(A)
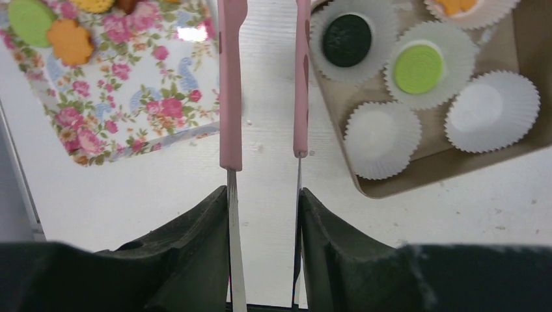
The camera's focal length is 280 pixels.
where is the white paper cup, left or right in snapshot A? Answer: right
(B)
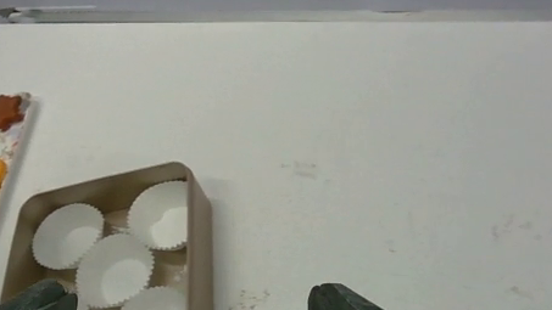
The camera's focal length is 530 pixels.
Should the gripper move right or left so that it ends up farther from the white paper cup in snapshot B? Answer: right
